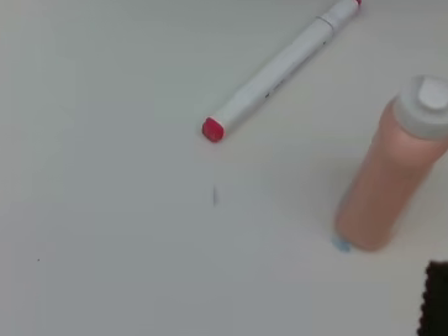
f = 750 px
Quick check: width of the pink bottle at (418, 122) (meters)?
0.028 m.
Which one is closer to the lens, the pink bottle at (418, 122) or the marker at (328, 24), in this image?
The pink bottle.
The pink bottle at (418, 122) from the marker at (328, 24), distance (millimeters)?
167 mm.
